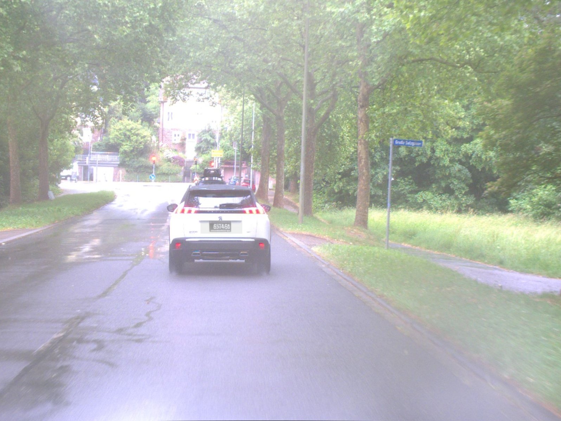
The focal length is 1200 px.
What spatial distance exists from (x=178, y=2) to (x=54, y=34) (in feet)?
20.1

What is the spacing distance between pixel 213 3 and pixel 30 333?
32.1 m

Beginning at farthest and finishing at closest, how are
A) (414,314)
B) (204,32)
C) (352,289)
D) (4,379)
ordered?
(204,32), (352,289), (414,314), (4,379)

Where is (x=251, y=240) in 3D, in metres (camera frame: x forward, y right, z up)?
(19.70, -0.47, -0.49)

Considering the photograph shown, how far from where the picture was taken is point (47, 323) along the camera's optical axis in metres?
12.9

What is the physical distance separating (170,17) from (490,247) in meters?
14.7

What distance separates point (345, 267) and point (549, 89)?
835 centimetres

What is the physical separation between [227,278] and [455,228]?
39.7 metres

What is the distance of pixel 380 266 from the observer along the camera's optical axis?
20857 millimetres

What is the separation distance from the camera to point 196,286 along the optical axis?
58.3ft

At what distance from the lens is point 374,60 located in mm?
40269

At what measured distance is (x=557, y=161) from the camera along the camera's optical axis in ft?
89.5

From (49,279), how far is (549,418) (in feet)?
37.5

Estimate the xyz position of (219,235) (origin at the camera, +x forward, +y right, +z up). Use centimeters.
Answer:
(1974, -101, -42)

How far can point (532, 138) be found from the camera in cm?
2823

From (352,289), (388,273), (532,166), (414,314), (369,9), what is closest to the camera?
(414,314)

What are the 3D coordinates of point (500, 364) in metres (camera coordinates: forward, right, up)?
(9.94, 1.81, -1.26)

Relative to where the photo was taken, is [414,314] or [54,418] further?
[414,314]

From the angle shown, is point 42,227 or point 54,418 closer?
point 54,418

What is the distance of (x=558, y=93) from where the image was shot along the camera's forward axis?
1047 inches

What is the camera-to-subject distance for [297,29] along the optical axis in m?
50.6

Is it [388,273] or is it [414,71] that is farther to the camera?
[414,71]

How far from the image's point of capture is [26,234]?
32.7 meters
